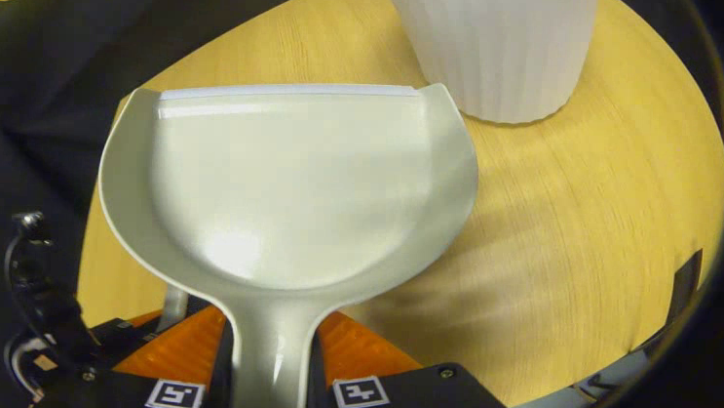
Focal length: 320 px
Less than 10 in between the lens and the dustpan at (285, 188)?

yes

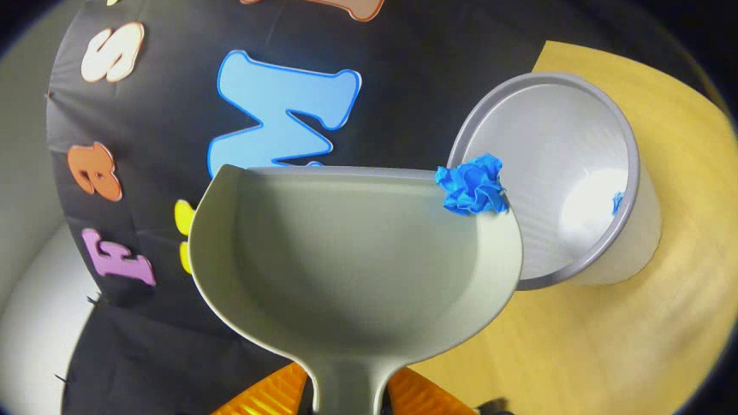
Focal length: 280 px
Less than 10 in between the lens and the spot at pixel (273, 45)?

no

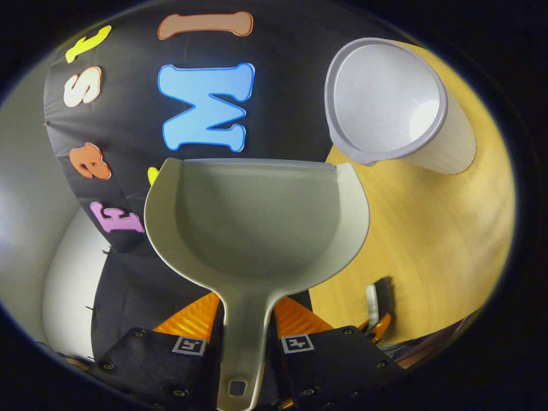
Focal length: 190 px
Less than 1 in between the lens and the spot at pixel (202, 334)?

no

